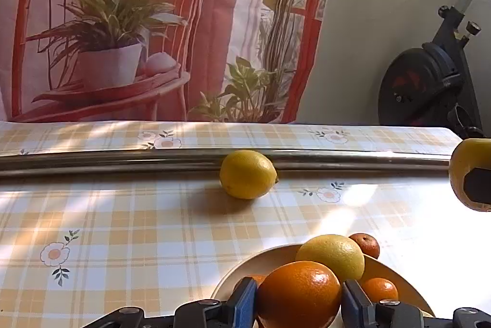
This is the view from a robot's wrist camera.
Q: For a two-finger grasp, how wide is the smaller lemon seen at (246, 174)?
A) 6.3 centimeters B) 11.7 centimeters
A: A) 6.3 centimeters
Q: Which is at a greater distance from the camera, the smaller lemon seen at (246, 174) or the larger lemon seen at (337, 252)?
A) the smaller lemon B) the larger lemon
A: A) the smaller lemon
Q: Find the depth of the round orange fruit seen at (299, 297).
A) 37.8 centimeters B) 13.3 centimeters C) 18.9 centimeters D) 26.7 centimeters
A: B) 13.3 centimeters
